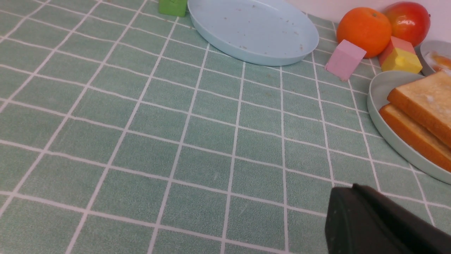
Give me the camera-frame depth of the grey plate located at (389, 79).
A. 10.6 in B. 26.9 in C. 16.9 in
C. 16.9 in
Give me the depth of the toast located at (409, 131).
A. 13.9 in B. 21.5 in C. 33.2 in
A. 13.9 in
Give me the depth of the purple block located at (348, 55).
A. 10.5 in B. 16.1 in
B. 16.1 in
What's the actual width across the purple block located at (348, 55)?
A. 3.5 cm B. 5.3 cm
A. 3.5 cm
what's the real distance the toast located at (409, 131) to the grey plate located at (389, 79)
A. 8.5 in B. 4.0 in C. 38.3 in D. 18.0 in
B. 4.0 in
